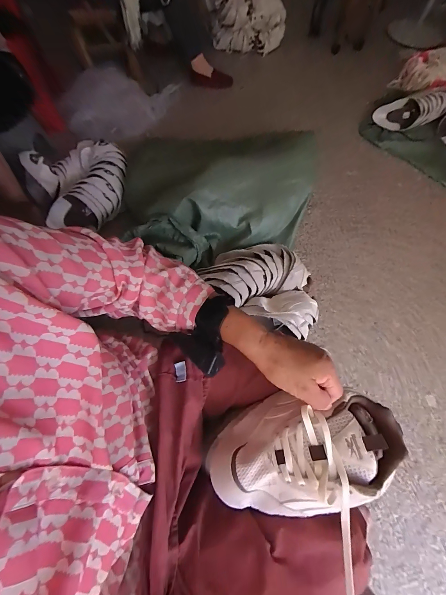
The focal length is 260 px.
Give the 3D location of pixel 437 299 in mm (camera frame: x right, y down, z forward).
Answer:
(782, 6, 948)

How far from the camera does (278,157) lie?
884mm

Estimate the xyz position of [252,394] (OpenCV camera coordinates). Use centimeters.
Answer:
(4.6, 15.0, 40.3)

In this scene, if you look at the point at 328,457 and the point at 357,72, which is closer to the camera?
the point at 328,457

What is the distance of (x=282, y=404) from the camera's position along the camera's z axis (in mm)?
365

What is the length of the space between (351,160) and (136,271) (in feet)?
4.14

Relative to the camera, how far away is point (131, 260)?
31.9 cm

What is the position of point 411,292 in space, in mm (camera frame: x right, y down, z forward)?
(693, -18, 957)

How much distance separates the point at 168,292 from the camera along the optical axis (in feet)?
1.07

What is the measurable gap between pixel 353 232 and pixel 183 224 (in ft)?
2.26

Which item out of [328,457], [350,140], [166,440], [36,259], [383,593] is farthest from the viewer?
[350,140]

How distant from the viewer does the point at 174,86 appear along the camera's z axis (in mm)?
1181

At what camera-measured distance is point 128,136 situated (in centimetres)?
124.9

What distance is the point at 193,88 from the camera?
1271mm

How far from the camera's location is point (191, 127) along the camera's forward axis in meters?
1.31

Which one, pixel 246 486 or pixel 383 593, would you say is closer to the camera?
pixel 246 486

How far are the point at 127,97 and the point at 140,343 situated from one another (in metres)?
1.27

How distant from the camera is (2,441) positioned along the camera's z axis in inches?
6.87

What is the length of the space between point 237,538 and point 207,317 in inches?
10.89

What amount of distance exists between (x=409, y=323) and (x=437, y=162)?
893 mm

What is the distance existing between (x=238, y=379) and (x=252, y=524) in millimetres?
174

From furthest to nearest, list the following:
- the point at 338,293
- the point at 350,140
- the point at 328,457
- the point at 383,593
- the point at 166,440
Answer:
1. the point at 350,140
2. the point at 338,293
3. the point at 383,593
4. the point at 166,440
5. the point at 328,457
